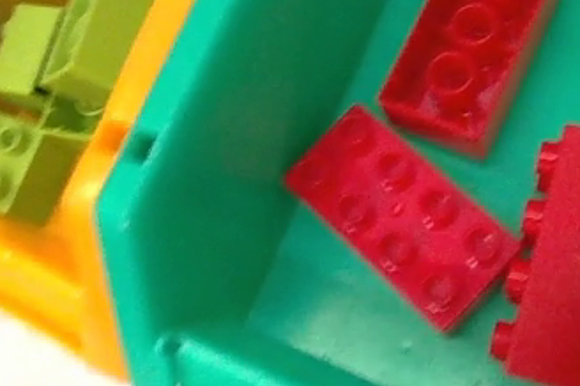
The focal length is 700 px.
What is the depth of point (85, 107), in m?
0.225
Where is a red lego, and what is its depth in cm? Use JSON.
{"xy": [365, 179], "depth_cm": 19.6}
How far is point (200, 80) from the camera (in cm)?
15.3
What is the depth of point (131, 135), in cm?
15.1
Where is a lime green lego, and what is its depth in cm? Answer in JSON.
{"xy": [105, 15], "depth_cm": 19.6}
